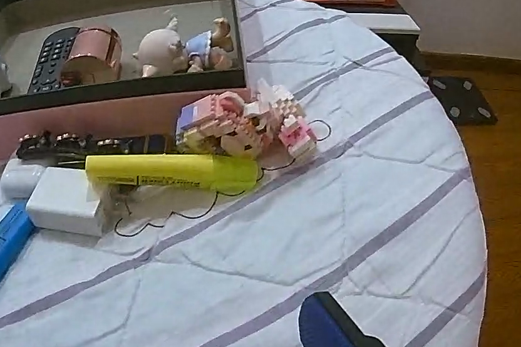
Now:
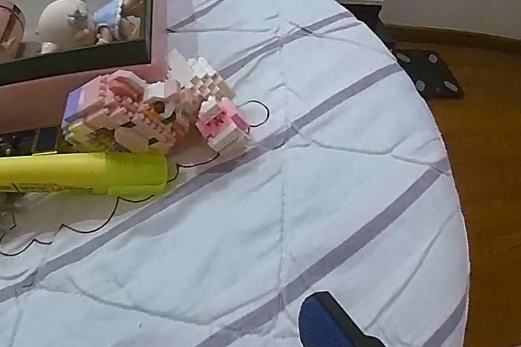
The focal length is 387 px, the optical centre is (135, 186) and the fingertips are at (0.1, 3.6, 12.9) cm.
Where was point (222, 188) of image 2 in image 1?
[298, 186]
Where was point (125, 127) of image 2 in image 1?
[229, 135]
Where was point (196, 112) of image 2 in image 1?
[279, 126]
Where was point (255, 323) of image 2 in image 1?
[327, 284]
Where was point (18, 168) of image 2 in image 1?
[143, 163]
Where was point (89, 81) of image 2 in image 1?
[201, 98]
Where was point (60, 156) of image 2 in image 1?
[177, 156]
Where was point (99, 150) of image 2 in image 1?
[206, 153]
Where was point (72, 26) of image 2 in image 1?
[172, 53]
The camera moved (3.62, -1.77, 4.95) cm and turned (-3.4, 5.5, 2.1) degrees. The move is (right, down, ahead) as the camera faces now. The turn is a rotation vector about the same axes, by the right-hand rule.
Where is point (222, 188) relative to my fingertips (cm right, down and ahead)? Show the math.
Same point in image 1: (298, 186)
Lens distortion: too large to triangulate
Depth by eye ≈ 18.0 cm
Right of the camera = (x − centre x) × depth ÷ focal length = (222 − 135) × 18.0 ÷ 387 = 4.0 cm
Down from the camera = (y − centre y) × depth ÷ focal length = (188 − 186) × 18.0 ÷ 387 = 0.1 cm
Offset = (right, down, depth) − fingertips = (4.0, 0.1, 18.0) − (0.1, 3.6, 12.9) = (3.9, -3.5, 5.1) cm
Is that point where the fingertips would close? no
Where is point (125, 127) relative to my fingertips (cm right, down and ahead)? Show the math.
Same point in image 1: (229, 135)
Lens distortion: small
With the camera's turn undone = (229, 135) rotated by (3.4, -5.5, -2.1) degrees = (189, 110)
Shift in x = 189 − 125 = 64 px
Pixels from centre = 189 − 135 = 54 px
Depth = (focal length × move right − pixels from centre × move ahead) ÷ shift = (387 × 3.62 − 54 × 4.95) ÷ 64 = (1400.94 − 267.3) ÷ 64 = 1133.64 ÷ 64 = 17.7 cm
Right of the camera = (x − centre x) × depth ÷ focal length = (125 − 135) × 17.7 ÷ 387 = -0.5 cm
Down from the camera = (y − centre y) × depth ÷ focal length = (127 − 186) × 17.7 ÷ 387 = -2.7 cm
Offset = (right, down, depth) − fingertips = (-0.5, -2.7, 17.7) − (0.1, 3.6, 12.9) = (-0.6, -6.3, 4.8) cm
Is that point where the fingertips would close? no
